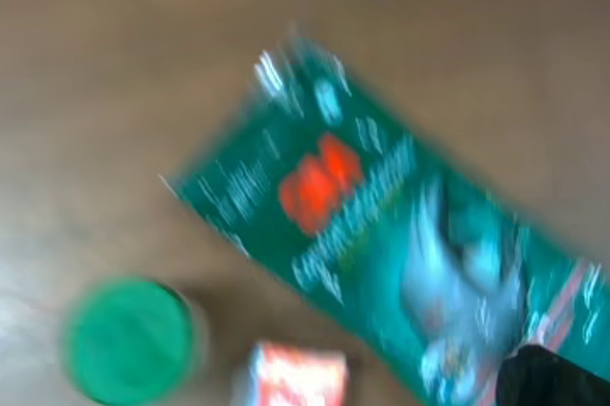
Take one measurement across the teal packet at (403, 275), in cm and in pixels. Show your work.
Physical size ~ 11.8 cm
Endpoints: (355, 333), (478, 186)
Size in the image = sqrt((478 - 355)**2 + (333 - 186)**2) = 192 px
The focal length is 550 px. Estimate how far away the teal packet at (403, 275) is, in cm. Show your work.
Depth = focal length * physical size / size in the image = 550 * 11.8 / 192 = 33.8 cm
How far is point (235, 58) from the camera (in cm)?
39.4
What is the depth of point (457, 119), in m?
0.368
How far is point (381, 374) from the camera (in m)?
0.336
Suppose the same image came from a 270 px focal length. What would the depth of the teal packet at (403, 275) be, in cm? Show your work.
Depth = focal length * physical size / size in the image = 270 * 11.8 / 192 = 16.6 cm
